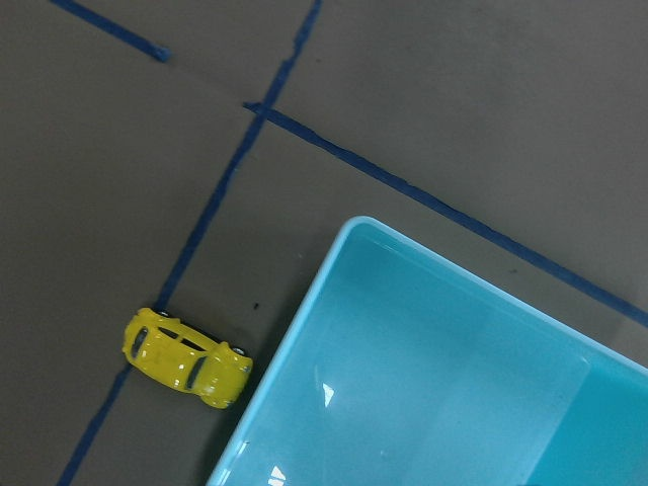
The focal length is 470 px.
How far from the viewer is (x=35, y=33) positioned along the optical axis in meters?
0.394

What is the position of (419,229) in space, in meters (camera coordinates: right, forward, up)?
(0.078, 0.387, 0.010)

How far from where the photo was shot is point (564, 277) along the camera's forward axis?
383 millimetres

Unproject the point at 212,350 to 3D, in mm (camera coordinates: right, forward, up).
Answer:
(-89, 367, -86)

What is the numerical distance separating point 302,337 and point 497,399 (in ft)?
0.553

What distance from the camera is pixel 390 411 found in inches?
15.29

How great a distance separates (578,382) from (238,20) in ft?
1.345

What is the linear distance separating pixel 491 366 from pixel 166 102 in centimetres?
34.7

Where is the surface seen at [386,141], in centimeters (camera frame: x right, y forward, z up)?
(5.0, 38.6, 8.3)

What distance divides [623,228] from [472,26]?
0.206 m

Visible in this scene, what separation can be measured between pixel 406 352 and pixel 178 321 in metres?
0.189

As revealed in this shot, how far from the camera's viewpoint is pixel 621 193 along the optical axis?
1.251 ft

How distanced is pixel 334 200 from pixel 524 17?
215 mm

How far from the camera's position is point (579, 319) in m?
0.383

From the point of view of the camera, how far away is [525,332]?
0.384 m

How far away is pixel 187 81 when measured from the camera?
1.280 feet

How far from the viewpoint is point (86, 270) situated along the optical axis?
1.300 ft

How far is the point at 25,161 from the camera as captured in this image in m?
0.396
